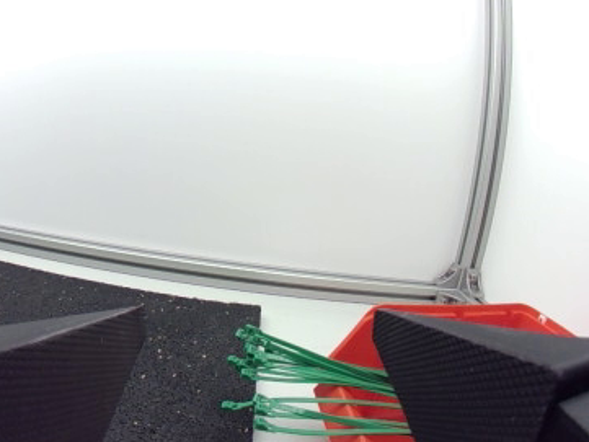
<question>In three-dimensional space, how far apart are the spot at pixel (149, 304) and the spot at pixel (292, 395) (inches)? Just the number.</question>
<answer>9</answer>
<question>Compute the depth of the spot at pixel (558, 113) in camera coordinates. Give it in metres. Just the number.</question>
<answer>0.42</answer>
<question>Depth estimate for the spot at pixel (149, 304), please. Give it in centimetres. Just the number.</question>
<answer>47</answer>
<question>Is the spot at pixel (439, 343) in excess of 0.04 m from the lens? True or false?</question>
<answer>True.</answer>
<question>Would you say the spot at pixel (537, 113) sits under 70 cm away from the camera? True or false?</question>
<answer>True.</answer>
